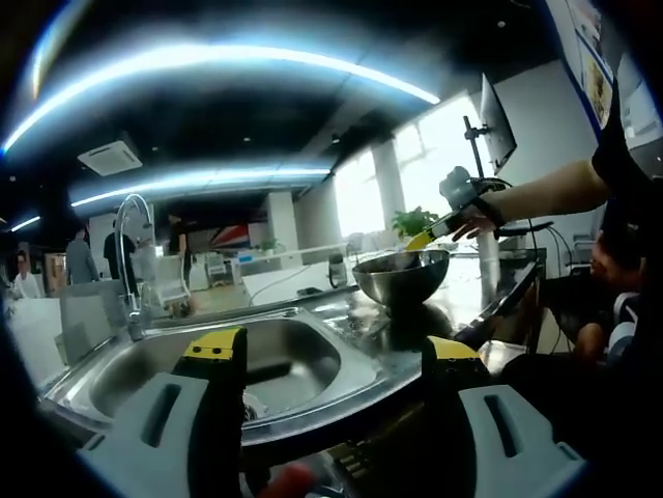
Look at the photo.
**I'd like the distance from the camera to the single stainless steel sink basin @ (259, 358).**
Around 0.43 m.

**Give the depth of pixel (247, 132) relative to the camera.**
Around 2.84 m.

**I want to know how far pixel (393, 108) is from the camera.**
Around 2.90 m.

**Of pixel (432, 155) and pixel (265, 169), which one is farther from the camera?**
Pixel (265, 169).

